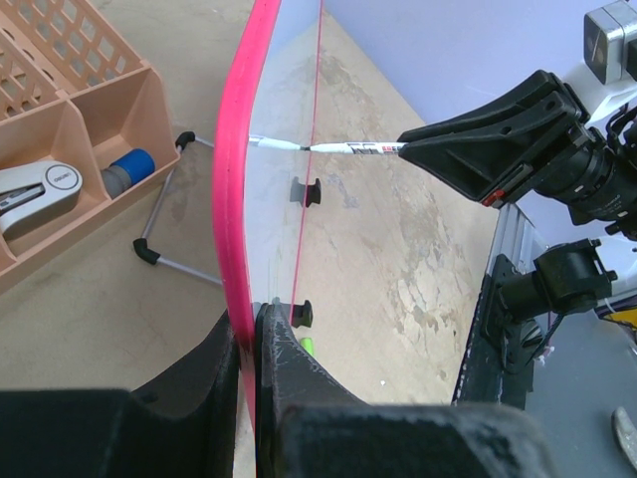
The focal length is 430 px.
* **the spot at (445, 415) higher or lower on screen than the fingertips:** Lower
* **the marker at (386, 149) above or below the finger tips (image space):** Above
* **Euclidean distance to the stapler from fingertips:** 209 millimeters
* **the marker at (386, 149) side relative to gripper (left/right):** Right
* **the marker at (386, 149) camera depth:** 368 millimeters
